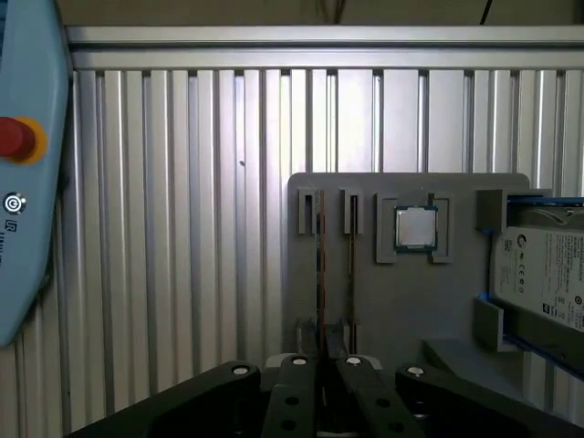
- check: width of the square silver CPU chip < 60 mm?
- Yes.
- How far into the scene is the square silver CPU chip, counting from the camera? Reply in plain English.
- In this image, the depth of the square silver CPU chip is roughly 292 mm.
